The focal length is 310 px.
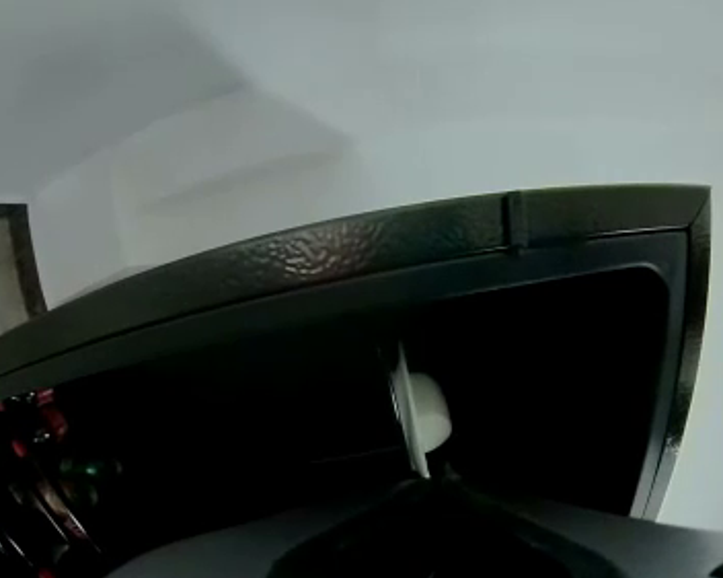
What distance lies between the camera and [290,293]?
110 millimetres

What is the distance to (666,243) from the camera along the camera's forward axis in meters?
0.09

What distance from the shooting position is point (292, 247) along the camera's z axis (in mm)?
107

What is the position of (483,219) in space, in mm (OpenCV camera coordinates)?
(39, -24, 97)

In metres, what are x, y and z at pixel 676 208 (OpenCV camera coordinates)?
(0.122, -0.038, 0.083)

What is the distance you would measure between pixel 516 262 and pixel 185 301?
0.395ft

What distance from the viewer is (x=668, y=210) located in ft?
0.28

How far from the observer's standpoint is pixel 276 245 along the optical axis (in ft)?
0.35

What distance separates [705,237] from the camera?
8.2cm

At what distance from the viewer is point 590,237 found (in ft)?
0.30

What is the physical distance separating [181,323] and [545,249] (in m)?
0.14

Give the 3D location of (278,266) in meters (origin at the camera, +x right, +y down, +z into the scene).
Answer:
(-0.028, -0.008, 0.109)

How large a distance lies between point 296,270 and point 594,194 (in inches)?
4.23

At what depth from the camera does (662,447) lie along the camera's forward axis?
0.10m

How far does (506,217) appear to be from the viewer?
0.10 meters

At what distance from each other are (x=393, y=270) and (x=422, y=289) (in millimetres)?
12

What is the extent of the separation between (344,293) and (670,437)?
0.18 m

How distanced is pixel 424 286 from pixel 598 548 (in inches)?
3.53
